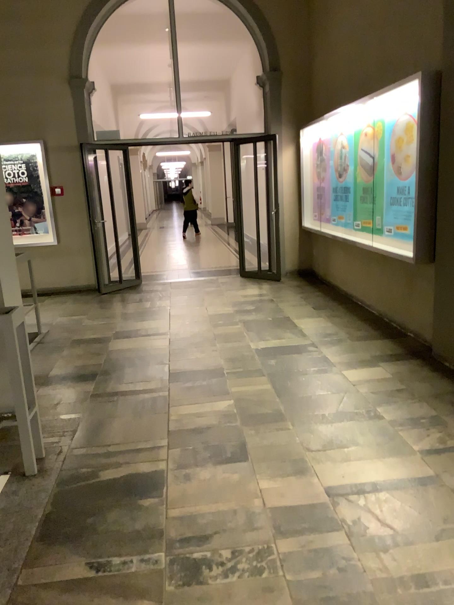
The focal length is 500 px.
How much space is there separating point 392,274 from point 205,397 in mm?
2260

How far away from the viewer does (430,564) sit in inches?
74.8

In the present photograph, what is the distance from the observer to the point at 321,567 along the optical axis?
1.92 m

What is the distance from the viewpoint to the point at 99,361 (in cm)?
434

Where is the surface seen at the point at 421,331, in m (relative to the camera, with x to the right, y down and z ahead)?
(1.64, 0.29, 4.21)

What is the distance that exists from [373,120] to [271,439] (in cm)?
345

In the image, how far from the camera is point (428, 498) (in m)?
2.27

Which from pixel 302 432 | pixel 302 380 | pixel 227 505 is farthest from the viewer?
pixel 302 380

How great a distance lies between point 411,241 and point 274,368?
1542 millimetres

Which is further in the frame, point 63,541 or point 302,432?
point 302,432

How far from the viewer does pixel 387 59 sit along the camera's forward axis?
15.0 feet

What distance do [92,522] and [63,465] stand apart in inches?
21.8

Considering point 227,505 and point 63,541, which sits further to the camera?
point 227,505

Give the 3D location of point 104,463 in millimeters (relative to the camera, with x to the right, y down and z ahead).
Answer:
(-668, 917, 2738)

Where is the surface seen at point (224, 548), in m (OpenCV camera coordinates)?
(-0.01, 1.03, 2.05)

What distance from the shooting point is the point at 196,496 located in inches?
94.8

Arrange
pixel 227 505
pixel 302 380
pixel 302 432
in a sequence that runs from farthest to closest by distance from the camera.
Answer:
pixel 302 380
pixel 302 432
pixel 227 505

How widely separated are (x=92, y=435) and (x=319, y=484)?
142 cm

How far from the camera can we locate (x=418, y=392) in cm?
339

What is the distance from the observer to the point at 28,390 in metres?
2.68

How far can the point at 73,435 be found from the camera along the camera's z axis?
3.06m

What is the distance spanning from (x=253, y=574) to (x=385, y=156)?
4038 mm
